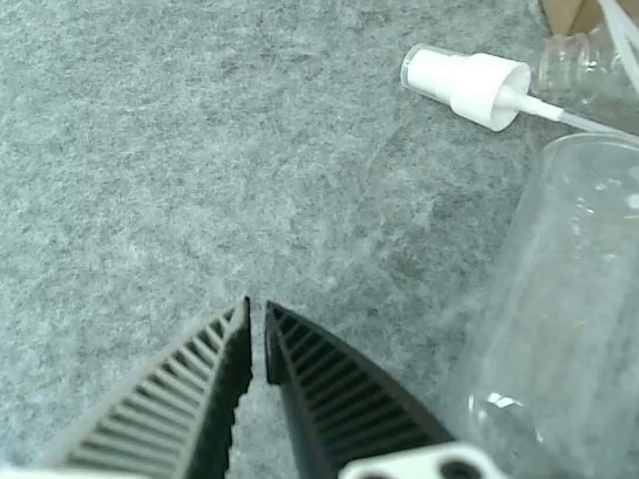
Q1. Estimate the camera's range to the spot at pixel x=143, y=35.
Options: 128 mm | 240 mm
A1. 240 mm

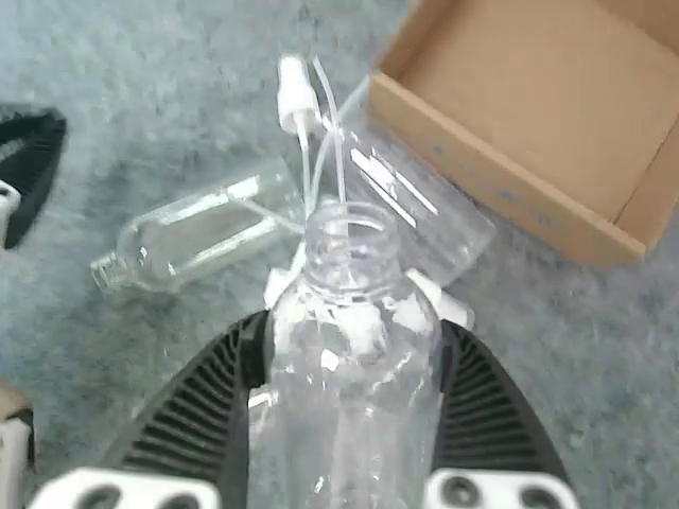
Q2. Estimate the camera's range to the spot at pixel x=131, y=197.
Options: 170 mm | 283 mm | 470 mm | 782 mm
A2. 283 mm

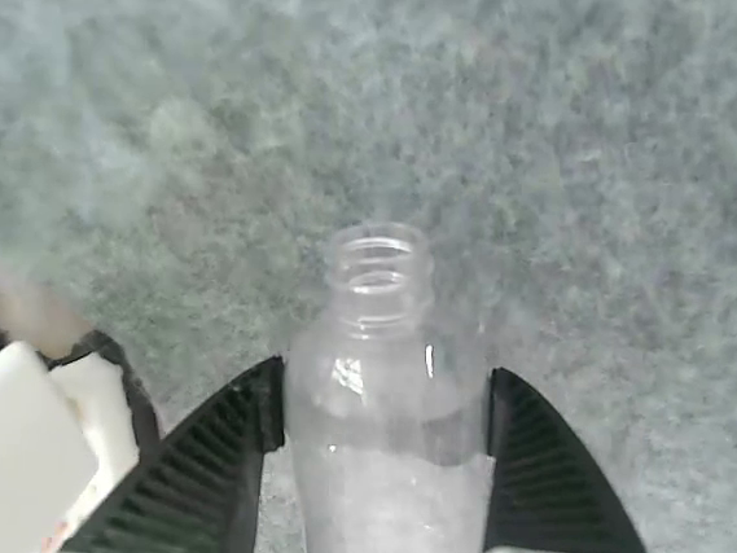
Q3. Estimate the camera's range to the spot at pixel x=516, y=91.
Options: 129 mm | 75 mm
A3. 129 mm

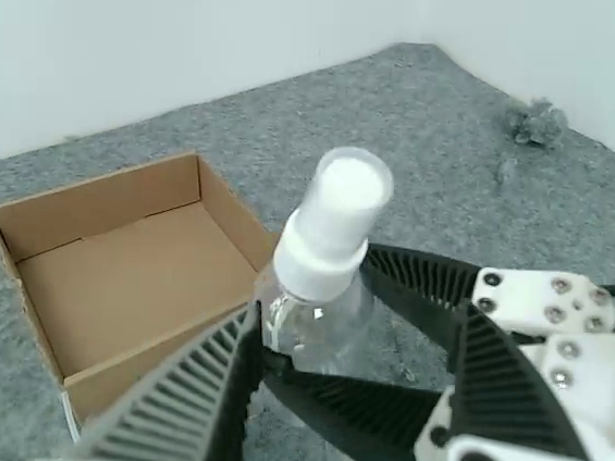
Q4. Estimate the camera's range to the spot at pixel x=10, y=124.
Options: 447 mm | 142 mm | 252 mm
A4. 447 mm

